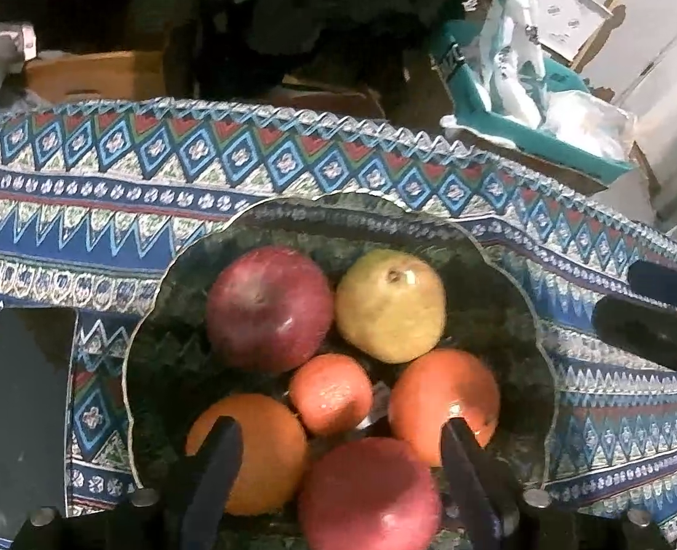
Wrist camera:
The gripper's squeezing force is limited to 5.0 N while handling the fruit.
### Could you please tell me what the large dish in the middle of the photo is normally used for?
Holding or serving food

### Do you think pixel (359,430) or pixel (549,119) is closer to the camera? Tell me briefly.
The closer one is pixel (359,430).

### How long would a straight line from the flat black slab near (24,421) to the small tangerine near (332,396) be? Tell me briefly.
Looks like 20.0 cm.

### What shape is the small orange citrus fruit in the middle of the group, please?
Round, like a ball

### Give me the range from the camera to the big orange near (443,399). Tell me briefly.
About 18.1 cm from the camera.

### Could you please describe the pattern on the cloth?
The cloth has rows of diamonds, zigzags and stripes.

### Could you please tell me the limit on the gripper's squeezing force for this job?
The gripper's squeezing force is limited to 5.0 N.

